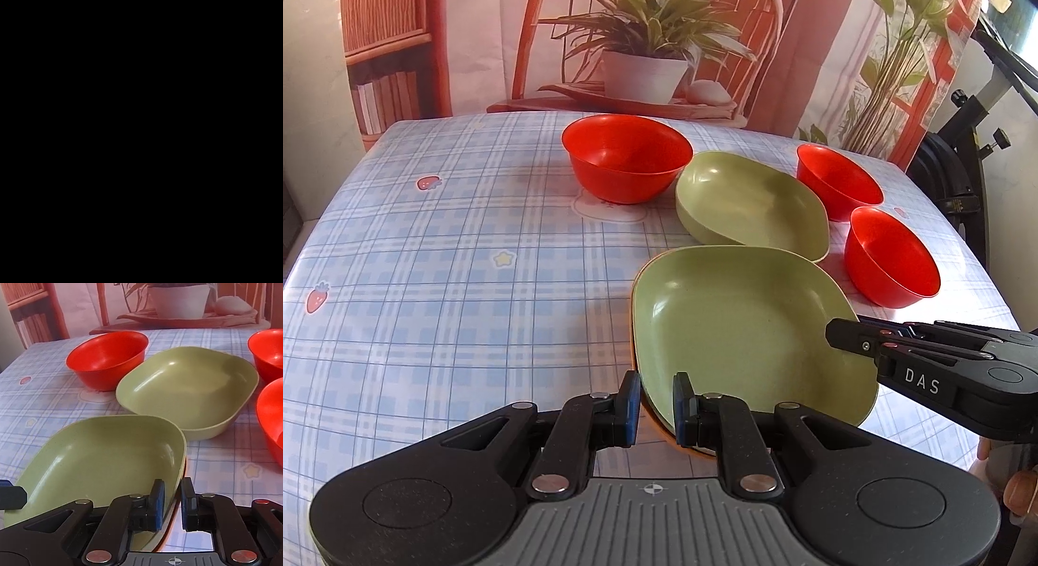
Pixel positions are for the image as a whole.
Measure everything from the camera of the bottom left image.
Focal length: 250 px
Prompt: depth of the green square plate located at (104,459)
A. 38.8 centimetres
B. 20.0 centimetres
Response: B

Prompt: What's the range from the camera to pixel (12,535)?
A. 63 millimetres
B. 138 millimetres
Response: A

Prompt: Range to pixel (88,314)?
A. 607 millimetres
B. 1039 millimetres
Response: A

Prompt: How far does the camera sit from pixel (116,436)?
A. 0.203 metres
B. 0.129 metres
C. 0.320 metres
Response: A

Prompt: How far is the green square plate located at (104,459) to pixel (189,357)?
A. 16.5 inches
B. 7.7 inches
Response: B

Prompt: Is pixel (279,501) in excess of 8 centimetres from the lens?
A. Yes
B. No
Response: A

